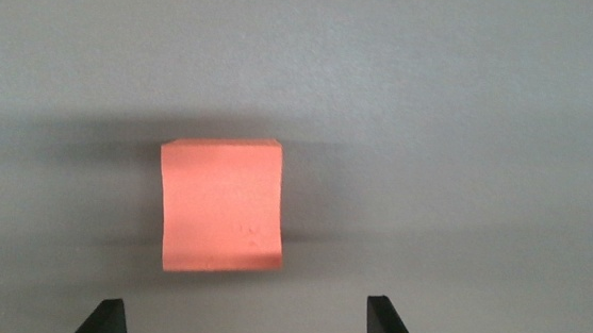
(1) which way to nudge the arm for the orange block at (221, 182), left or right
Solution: Looks like left.
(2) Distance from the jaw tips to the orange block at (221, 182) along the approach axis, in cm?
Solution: 5.5 cm in the pointing direction.
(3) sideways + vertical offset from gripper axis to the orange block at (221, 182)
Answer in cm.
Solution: It's 1.6 cm left and 4.3 cm up.
